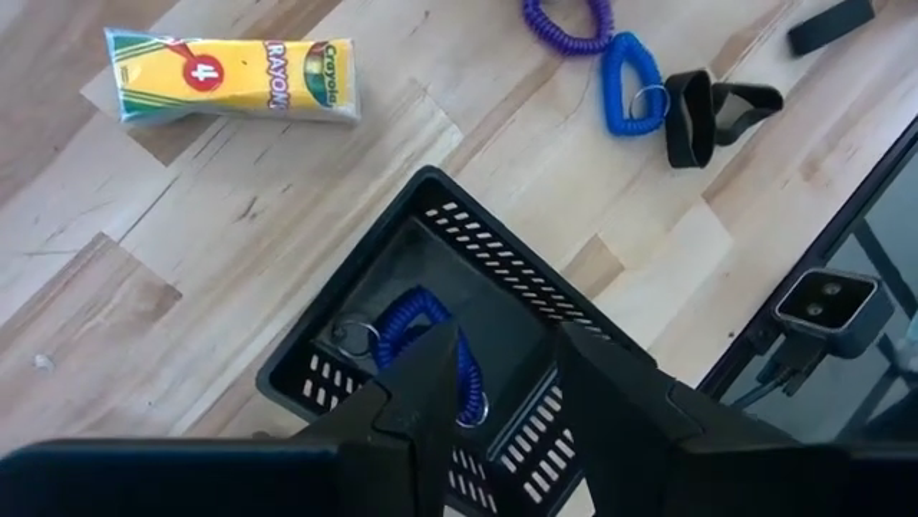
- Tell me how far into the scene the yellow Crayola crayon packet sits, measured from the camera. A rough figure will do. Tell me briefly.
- Along the camera's viewing axis, the yellow Crayola crayon packet is 20 centimetres out.
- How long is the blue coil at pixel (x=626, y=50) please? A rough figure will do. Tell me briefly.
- Taking its longest dimension, the blue coil at pixel (x=626, y=50) measures about 6 centimetres.
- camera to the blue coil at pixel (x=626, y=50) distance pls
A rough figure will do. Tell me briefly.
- In camera coordinates, the blue coil at pixel (x=626, y=50) has a depth of 26 centimetres.
